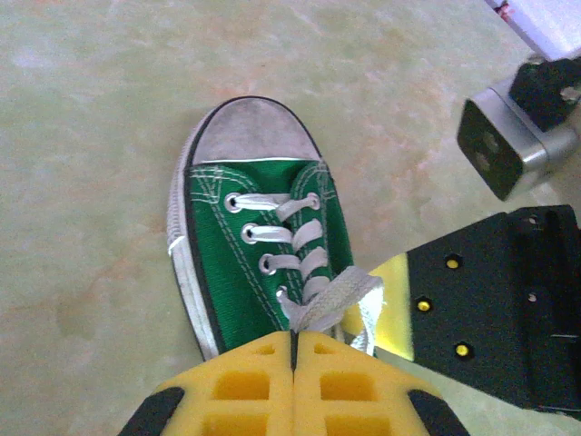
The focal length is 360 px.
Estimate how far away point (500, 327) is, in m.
0.109
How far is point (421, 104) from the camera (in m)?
0.339
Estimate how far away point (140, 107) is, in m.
0.218
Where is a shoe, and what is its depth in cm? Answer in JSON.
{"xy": [259, 241], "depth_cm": 16.8}
